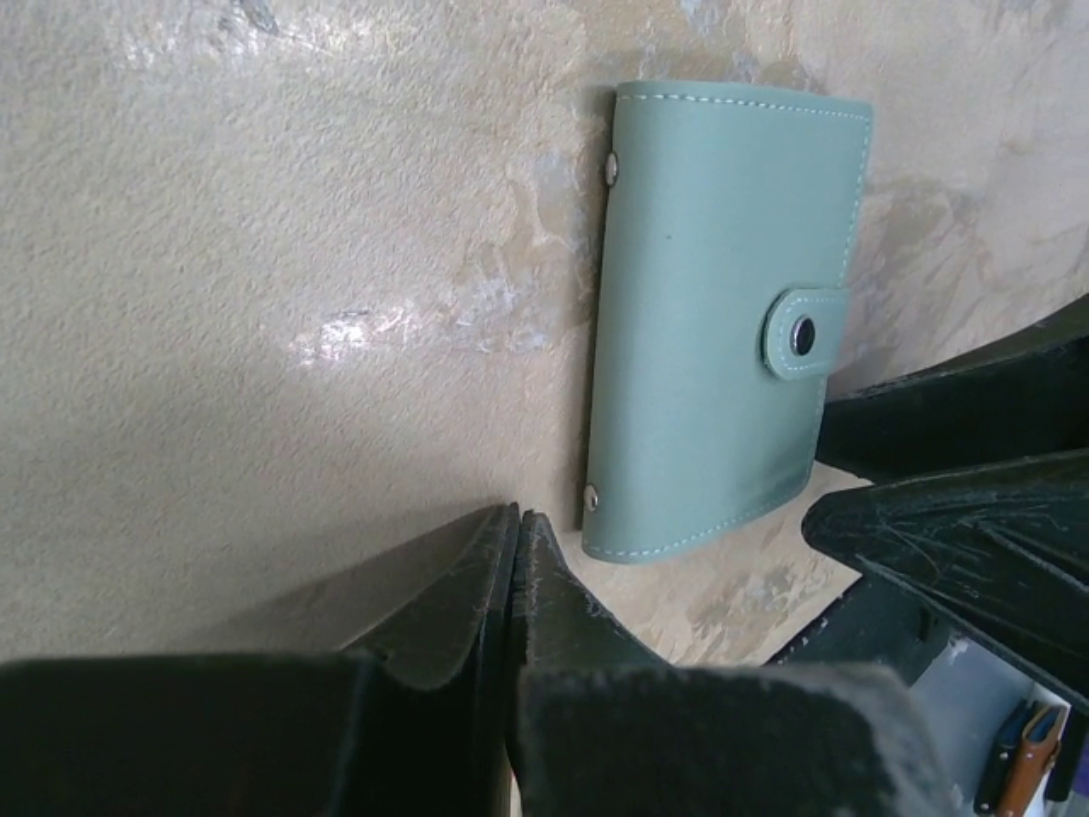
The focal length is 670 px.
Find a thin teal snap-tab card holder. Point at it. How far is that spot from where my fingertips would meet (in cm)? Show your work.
Where the fingertips would meet: pixel (518, 523), depth ~ 14.8 cm
Thin teal snap-tab card holder: pixel (735, 179), depth ~ 13.4 cm
Ahead = object depth - fingertip depth = 13.4 - 14.8 = -1.4 cm
Right of the fingertips ~ 4.5 cm
Down from the fingertips ~ -7.2 cm
Distance = sqrt(ahead**2 + right**2 + down**2) = sqrt((-1.4)**2 + 4.5**2 + (-7.2)**2) = 8.6 cm
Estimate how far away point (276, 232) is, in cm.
10.2
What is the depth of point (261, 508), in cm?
11.5
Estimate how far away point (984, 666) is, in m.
0.50
